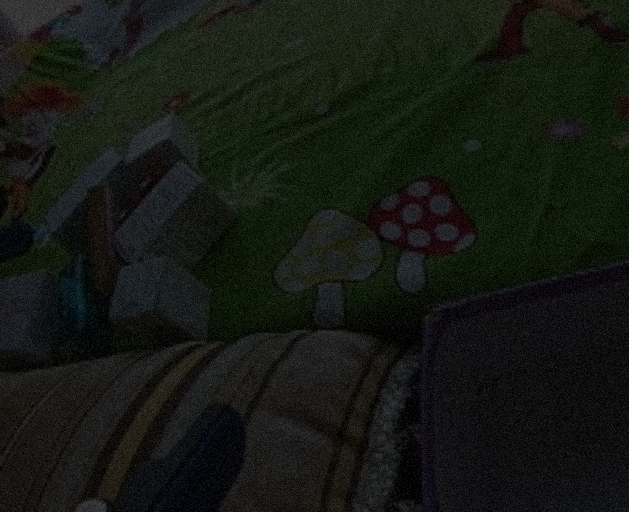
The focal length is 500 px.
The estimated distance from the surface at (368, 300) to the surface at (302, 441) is 89 mm.
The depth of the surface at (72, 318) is 302 mm.
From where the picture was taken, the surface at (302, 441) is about 180 mm away.
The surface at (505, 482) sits 258 mm from the camera.
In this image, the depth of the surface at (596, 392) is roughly 257 mm.
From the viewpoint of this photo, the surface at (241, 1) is 568 mm away.
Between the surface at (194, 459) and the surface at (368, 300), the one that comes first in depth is the surface at (194, 459).
